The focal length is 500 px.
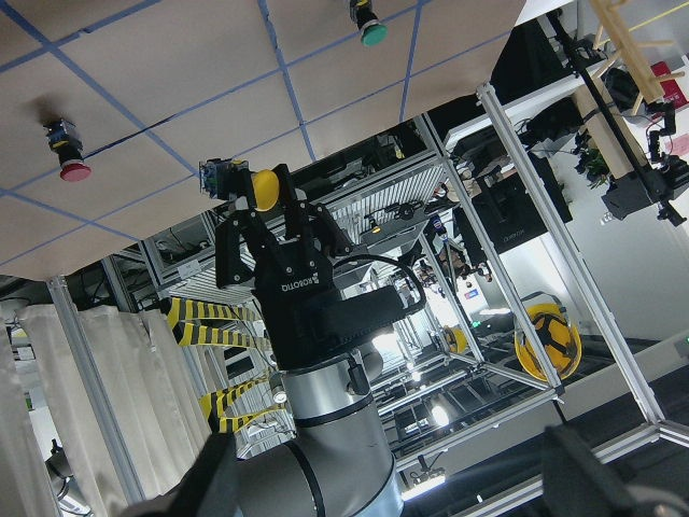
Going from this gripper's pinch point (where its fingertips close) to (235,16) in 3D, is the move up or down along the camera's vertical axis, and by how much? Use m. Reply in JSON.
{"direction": "up", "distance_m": 0.365}

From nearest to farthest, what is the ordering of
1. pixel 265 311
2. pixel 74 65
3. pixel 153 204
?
pixel 265 311, pixel 74 65, pixel 153 204

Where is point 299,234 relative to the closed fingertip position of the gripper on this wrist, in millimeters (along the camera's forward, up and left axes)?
(283, 79, 56)

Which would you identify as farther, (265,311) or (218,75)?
(218,75)

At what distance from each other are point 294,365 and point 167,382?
284.8 cm

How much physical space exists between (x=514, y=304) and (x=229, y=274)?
1.500 meters

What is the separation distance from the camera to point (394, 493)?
1.346ft

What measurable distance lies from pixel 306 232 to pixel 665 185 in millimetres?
1747

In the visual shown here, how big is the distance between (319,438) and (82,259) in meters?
1.027

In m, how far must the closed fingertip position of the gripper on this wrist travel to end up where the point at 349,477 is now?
0.257

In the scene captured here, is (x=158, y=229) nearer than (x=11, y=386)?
Yes

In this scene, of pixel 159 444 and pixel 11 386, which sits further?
pixel 159 444

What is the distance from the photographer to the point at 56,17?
0.516m

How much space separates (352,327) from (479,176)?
6.374 ft

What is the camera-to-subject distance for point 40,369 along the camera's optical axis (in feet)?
6.951

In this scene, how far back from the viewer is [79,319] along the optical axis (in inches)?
48.75

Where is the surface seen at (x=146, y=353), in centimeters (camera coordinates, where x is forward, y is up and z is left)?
(289.7, -55.9, 117.7)

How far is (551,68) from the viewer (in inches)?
79.10

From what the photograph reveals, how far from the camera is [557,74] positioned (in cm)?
200.4

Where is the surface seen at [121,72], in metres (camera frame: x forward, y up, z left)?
(0.638, 0.238, 0.293)

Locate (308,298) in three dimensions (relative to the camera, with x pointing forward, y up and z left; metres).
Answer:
(0.414, -0.034, 0.034)

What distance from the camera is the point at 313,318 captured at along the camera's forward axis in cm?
39.4

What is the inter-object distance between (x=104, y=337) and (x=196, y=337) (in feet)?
3.051

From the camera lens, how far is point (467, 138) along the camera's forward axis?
194.5 centimetres

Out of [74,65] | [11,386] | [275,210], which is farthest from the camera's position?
[11,386]

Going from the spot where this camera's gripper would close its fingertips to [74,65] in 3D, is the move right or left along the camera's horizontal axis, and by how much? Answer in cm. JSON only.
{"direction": "left", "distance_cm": 33.9}

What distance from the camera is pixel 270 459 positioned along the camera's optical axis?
391 millimetres
